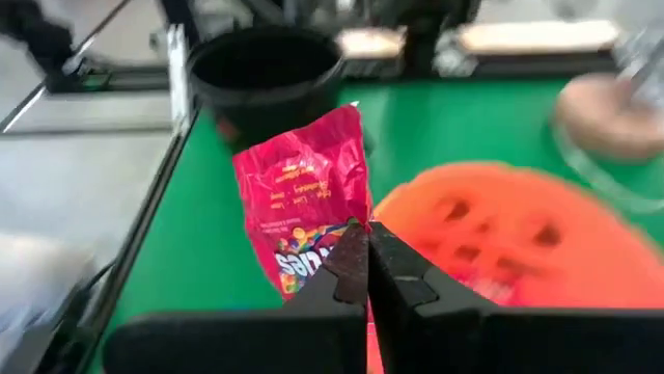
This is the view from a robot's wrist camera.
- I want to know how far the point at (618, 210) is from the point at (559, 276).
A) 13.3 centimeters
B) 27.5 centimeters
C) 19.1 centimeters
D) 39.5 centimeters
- C)
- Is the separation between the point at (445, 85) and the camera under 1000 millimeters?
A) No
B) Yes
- B)
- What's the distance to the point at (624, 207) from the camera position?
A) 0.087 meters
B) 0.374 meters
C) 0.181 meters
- B)
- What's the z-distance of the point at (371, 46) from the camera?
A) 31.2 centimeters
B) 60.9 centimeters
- B)
